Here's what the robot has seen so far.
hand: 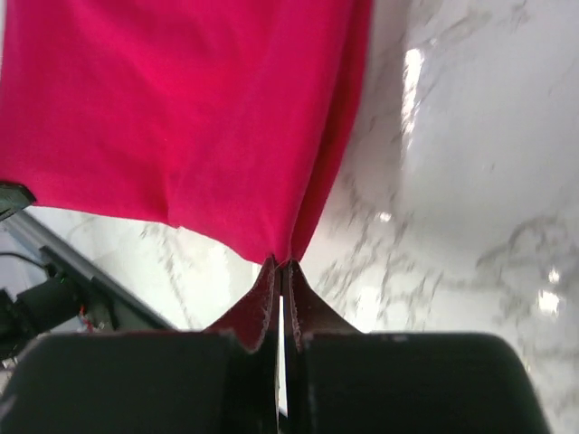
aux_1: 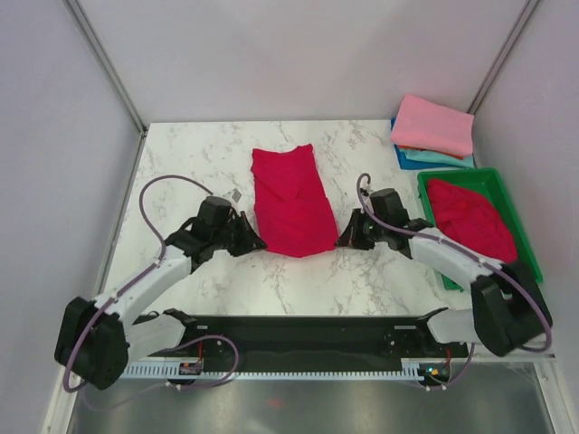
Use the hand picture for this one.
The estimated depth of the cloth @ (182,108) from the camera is 19.4 cm.
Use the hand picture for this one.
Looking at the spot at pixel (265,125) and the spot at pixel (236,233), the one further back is the spot at pixel (236,233).
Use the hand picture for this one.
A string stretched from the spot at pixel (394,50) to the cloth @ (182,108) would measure 11.6 cm.
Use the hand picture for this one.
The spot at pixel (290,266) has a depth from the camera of 13.0 cm.
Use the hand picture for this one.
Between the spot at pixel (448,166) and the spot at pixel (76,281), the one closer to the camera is the spot at pixel (448,166).
